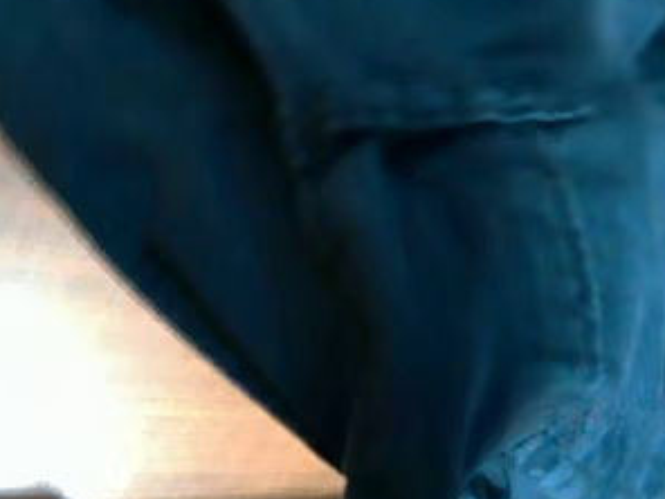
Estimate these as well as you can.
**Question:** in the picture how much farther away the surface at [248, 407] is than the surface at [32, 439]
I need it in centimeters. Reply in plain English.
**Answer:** My estimate is 4.0 cm.

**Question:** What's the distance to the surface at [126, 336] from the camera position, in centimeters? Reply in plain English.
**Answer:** Roughly 26.9 cm.

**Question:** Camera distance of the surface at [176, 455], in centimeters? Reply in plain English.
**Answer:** 28.8 cm from the camera.

